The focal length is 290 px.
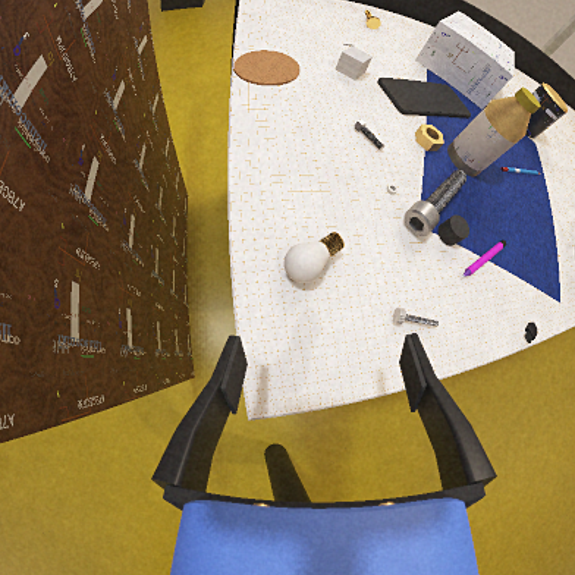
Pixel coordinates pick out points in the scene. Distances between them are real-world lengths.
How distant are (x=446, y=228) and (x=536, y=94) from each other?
43.0 cm

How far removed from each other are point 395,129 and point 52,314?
0.449 meters

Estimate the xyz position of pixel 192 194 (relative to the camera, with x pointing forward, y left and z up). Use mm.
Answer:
(1207, 430, 414)

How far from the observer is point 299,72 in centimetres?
30.5

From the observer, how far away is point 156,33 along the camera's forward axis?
149.4 cm

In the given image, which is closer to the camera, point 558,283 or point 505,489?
point 558,283

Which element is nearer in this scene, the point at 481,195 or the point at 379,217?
the point at 379,217

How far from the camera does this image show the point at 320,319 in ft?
0.764

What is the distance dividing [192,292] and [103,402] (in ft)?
2.644

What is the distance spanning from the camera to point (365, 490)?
997 millimetres

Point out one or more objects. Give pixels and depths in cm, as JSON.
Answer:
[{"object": "plug", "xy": [530, 332], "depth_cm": 25.6}, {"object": "cap", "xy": [453, 231], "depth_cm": 24.8}, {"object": "bolt", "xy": [402, 316], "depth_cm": 22.9}, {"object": "pen", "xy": [483, 258], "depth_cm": 26.4}, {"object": "nut", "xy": [426, 141], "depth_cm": 29.0}, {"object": "bulb", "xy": [311, 257], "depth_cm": 21.1}]

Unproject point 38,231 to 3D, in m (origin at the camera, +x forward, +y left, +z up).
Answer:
(0.218, 0.259, 0.057)

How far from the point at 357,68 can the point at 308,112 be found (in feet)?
0.369

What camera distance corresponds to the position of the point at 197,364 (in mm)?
1046

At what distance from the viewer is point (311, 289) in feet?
0.780

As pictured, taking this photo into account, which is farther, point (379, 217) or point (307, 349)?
point (379, 217)

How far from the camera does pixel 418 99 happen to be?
0.318 metres

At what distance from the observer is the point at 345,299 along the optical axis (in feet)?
0.787
